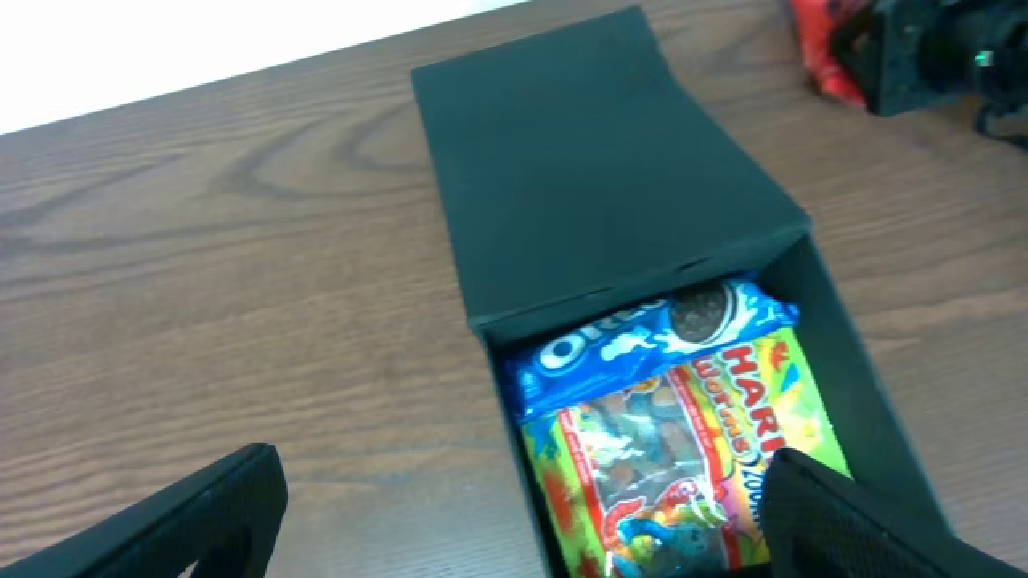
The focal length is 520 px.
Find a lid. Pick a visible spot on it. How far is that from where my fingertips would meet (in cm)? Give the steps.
Where the fingertips would meet: at (512, 473), depth ≈ 9.5 cm
Lid: at (601, 187), depth ≈ 34.7 cm
Forward = object depth - fingertip depth = 34.7 - 9.5 = 25.2 cm
Right of the fingertips ≈ 5.6 cm
Down from the fingertips ≈ -10.2 cm
Total distance = √(forward² + right² + down²) = √(25.2² + 5.6² + (-10.2)²) = 27.8 cm
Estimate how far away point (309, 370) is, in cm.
36.5
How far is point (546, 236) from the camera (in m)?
0.32
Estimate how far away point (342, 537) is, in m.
0.34
